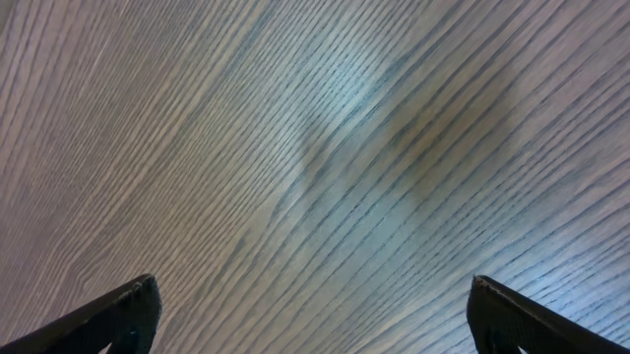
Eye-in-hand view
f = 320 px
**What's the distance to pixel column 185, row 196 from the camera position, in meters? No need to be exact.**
The depth is 0.25 m.

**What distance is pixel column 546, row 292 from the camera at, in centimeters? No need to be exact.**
It's about 20 cm away.

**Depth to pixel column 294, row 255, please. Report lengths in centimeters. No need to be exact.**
24 cm from the camera.

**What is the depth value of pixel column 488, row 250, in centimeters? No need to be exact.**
That's 20 cm.

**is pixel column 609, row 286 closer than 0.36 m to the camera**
yes

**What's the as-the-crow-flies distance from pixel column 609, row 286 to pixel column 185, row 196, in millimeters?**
Around 286 mm.

